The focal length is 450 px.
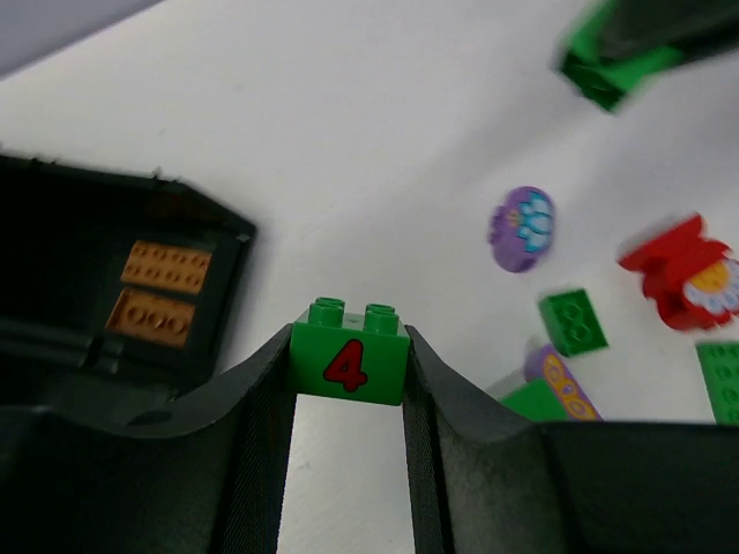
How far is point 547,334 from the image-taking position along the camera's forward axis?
0.351 meters

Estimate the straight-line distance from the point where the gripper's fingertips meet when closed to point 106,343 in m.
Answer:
0.187

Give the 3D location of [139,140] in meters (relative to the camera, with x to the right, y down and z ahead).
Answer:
(-0.207, -0.126, 0.405)

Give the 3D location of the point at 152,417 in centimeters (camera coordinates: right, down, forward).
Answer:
(-3.6, 2.3, 7.5)

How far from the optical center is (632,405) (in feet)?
1.093

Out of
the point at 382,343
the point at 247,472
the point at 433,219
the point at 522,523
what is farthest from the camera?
the point at 433,219

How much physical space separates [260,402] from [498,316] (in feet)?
0.953

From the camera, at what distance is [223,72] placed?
433 millimetres

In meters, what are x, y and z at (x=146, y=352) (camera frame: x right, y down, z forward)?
(-0.134, 0.044, 0.271)

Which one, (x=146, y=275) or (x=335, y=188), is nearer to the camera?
(x=146, y=275)

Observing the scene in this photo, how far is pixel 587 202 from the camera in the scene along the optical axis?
391 millimetres

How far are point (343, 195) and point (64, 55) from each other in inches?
12.45

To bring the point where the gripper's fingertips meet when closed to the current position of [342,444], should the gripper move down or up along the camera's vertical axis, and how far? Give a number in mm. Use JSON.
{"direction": "down", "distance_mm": 100}

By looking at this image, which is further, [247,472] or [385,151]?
[385,151]

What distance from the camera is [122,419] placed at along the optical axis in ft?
1.055

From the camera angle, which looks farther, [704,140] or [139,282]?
[704,140]

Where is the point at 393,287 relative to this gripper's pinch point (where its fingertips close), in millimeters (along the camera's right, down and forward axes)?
(26, -11, 212)

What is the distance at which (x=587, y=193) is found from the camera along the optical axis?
1.294 ft

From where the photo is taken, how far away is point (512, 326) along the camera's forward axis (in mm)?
352

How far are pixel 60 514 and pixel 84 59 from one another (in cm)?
52.4

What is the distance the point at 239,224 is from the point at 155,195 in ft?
0.196

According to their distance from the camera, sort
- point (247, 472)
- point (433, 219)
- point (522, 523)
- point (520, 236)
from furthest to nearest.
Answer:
point (433, 219) > point (520, 236) > point (247, 472) > point (522, 523)

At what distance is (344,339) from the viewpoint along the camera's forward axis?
122 millimetres

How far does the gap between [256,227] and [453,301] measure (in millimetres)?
172

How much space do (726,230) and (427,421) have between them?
42.9 centimetres

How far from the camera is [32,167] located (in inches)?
12.04

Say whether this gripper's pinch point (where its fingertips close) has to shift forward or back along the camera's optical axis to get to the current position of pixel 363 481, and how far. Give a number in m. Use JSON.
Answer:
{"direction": "forward", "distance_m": 0.163}
